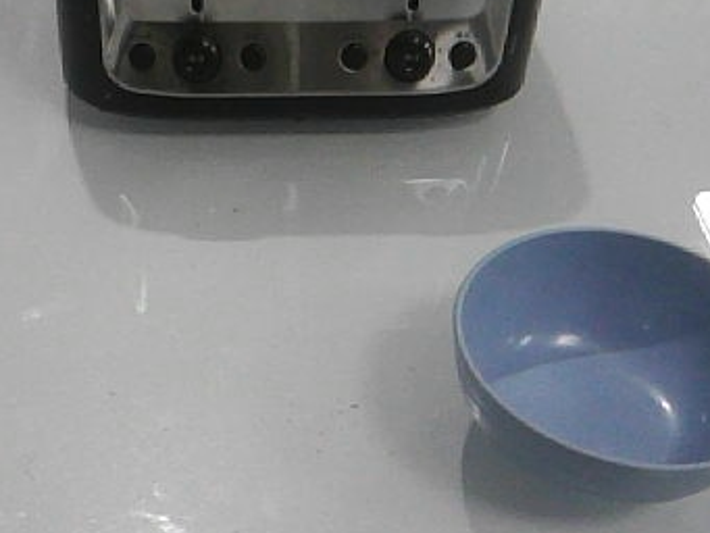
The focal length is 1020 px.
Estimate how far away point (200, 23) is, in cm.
54.8
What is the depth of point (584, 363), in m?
0.472
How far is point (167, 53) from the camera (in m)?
0.554
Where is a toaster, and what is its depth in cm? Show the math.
Position in the image: (169, 30)
Opposite edges: (61, 31), (531, 31)
Apparent size = 531 − 61 = 470 px
Actual size ≈ 25.8 cm
Depth = focal length × actual size ÷ apparent size = 1020 × 25.8 ÷ 470 = 56.0 cm
